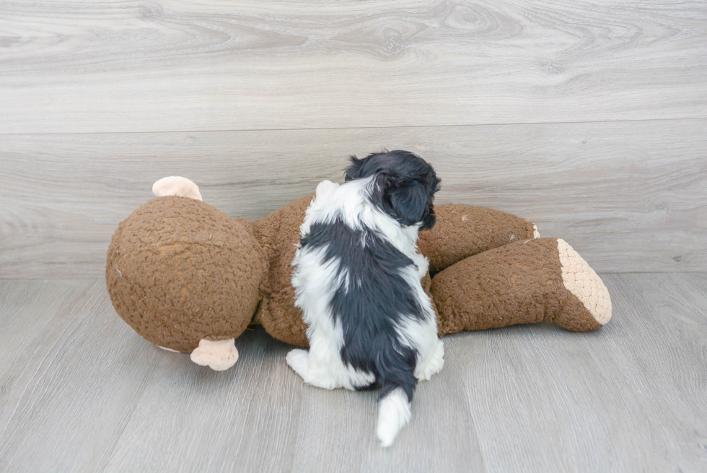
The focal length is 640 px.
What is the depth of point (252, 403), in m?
0.651
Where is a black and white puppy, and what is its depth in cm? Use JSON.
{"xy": [369, 285], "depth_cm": 63.0}
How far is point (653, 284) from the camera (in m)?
0.855
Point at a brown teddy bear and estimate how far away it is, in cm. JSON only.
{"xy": [250, 274], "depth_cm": 66.8}
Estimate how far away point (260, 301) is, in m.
0.705
